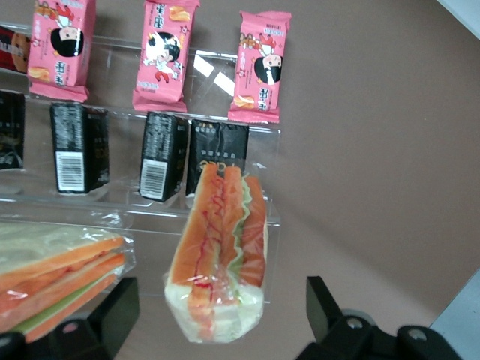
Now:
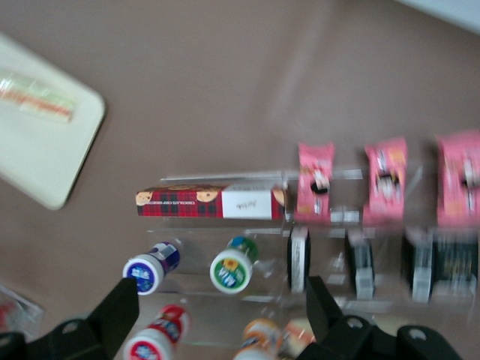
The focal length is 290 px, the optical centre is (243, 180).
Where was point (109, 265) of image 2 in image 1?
out of view
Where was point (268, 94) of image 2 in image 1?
out of view
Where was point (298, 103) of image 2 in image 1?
out of view
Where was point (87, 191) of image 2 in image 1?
out of view
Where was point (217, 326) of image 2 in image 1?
out of view
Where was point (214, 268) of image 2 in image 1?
out of view
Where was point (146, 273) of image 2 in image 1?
out of view
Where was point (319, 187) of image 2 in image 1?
[63, 41]
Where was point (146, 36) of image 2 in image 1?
out of view
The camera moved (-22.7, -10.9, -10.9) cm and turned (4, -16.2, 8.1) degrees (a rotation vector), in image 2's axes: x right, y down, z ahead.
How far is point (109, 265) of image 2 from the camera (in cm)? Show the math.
Match in image 1: out of view, so can't triangulate
Estimated depth ≈ 61.1 cm
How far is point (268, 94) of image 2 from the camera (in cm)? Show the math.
Match in image 1: out of view, so can't triangulate
Estimated depth ≈ 51.8 cm
